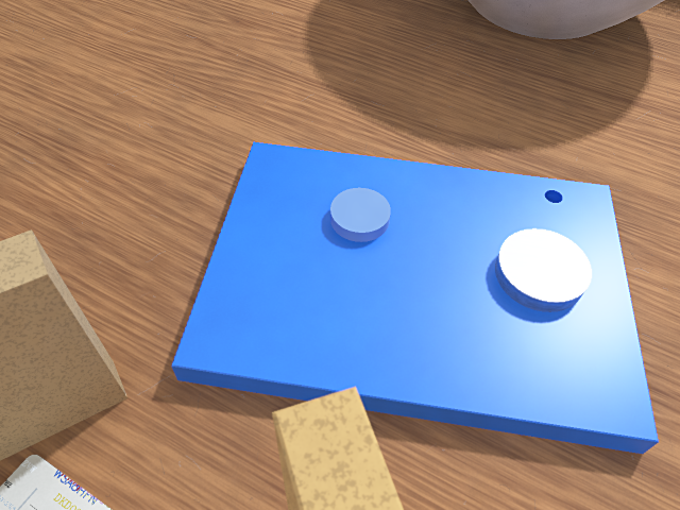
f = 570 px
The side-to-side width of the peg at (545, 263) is 4 centimetres.
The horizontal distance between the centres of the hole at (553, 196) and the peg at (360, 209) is 10 centimetres.
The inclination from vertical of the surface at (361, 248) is 90 degrees.
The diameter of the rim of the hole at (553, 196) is 1 centimetre.
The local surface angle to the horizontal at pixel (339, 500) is 0 degrees.
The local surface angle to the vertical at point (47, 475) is 90 degrees.
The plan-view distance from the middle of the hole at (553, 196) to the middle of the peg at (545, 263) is 5 centimetres.
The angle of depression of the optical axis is 52 degrees.
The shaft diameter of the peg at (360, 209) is 3 centimetres.
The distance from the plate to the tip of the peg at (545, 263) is 1 centimetre.
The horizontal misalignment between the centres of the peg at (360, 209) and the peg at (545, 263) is 9 centimetres.
